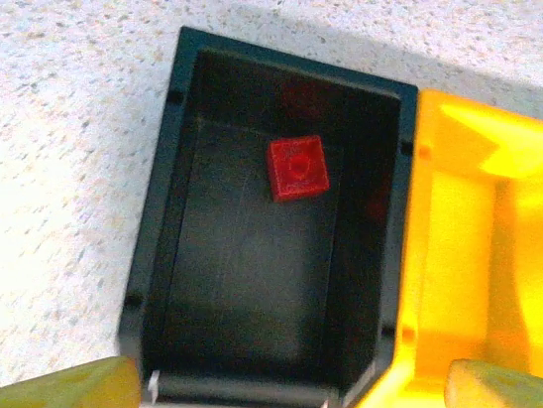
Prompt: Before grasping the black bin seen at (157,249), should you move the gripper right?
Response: No

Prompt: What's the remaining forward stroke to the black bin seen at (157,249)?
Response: 0.074 m

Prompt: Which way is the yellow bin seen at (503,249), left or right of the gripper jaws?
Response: Right

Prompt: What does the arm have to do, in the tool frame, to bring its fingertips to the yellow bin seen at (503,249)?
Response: Right: 0.149 m; down: 0.057 m; forward: 0.171 m

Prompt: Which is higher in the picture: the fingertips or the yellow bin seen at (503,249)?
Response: The yellow bin seen at (503,249)

